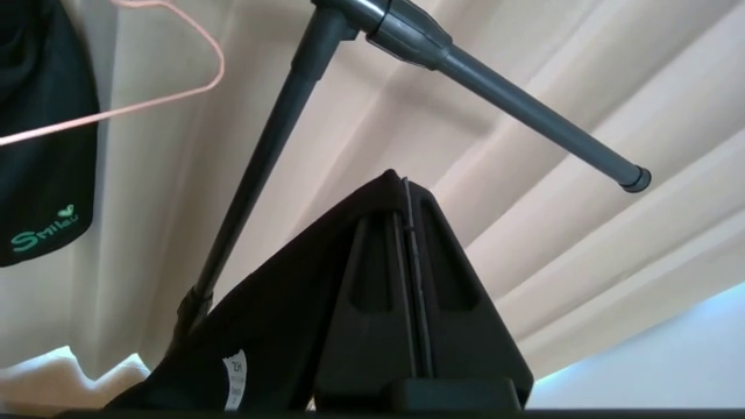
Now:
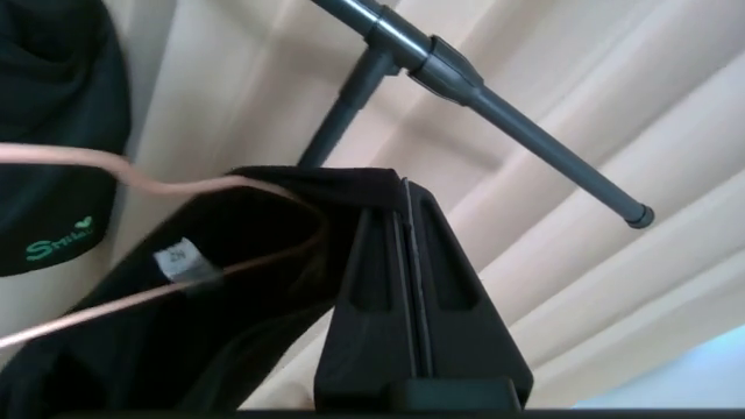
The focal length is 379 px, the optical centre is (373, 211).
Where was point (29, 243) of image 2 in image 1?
[14, 235]
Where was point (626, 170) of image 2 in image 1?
[626, 127]
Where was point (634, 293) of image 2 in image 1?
[636, 254]
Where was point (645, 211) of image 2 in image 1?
[641, 173]
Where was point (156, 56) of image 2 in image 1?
[112, 31]
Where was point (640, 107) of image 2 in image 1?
[641, 58]
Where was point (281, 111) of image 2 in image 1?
[254, 83]
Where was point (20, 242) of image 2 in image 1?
[1, 234]
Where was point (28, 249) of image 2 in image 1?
[13, 241]
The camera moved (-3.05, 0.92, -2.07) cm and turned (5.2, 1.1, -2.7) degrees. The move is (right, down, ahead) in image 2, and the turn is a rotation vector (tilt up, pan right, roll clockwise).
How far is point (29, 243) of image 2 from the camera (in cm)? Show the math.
In image 1: (14, 235)
Lens distortion: too large to triangulate
Depth ≈ 51.8 cm
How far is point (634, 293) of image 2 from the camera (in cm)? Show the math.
In image 1: (636, 254)
Lens distortion: small
Corrected for the turn = (636, 254) rotated by (-5.2, -1.1, 2.7) degrees = (626, 301)
Shift in x = 626 - 634 = -8 px, too small to triangulate
Depth ≈ 76.7 cm
